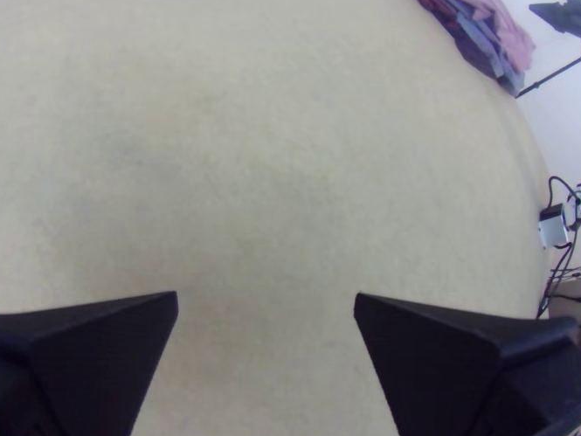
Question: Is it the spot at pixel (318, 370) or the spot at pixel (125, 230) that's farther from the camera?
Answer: The spot at pixel (318, 370)

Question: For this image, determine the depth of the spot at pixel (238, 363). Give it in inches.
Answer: Approx. 6.5 inches

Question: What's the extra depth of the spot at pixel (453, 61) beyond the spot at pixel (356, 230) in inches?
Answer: Approx. 7.9 inches

